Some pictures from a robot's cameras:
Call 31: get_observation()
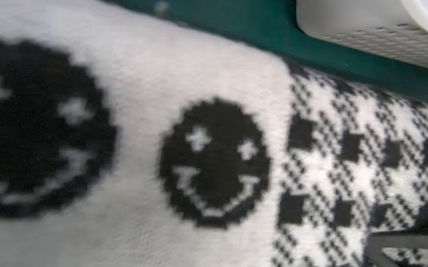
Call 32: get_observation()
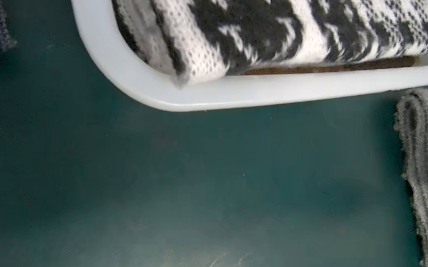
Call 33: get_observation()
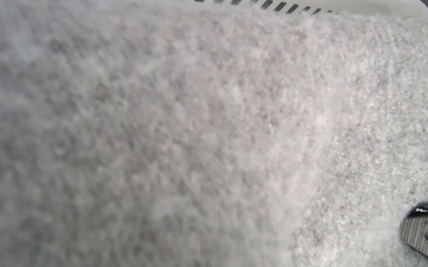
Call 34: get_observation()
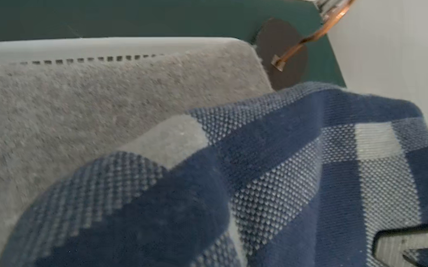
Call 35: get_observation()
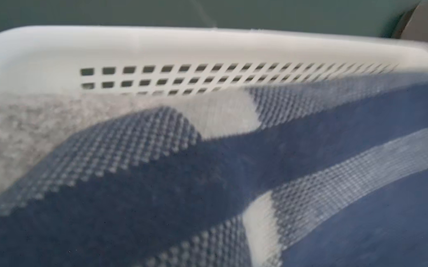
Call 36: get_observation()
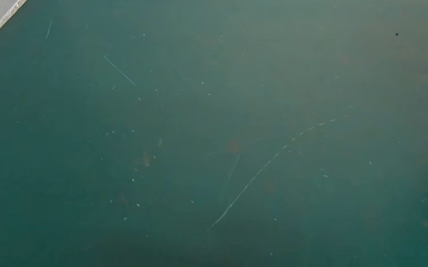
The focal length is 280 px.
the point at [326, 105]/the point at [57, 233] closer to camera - The point at [57, 233].
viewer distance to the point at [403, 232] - 16 cm.
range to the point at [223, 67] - 26 cm.
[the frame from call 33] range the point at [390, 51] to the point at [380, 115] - 3 cm.
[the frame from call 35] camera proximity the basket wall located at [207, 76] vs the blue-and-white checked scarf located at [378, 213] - The blue-and-white checked scarf.
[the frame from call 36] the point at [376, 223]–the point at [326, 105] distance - 10 cm.
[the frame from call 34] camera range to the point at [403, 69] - 58 cm.
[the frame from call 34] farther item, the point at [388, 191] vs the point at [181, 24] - The point at [181, 24].
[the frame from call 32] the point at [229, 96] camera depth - 13 cm.
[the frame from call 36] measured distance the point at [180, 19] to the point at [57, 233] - 24 cm.
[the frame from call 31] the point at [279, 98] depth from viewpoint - 16 cm.
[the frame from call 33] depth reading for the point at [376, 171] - 15 cm.
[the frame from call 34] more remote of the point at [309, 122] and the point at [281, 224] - The point at [309, 122].
